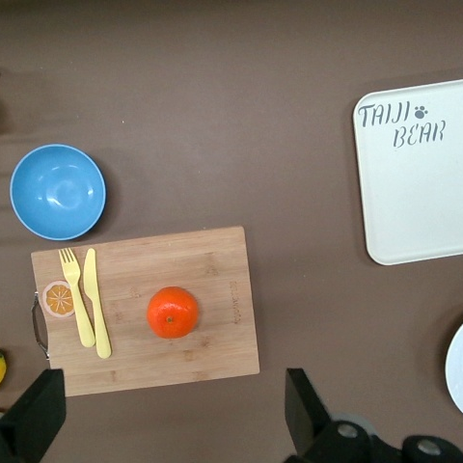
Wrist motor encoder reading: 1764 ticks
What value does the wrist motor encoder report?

The wrist motor encoder reports 1764 ticks.

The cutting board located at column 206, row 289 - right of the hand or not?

yes

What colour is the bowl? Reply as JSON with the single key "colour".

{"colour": "blue"}

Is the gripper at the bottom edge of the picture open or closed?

open

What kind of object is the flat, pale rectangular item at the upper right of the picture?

It is a white tray with lettering and a paw print on it.

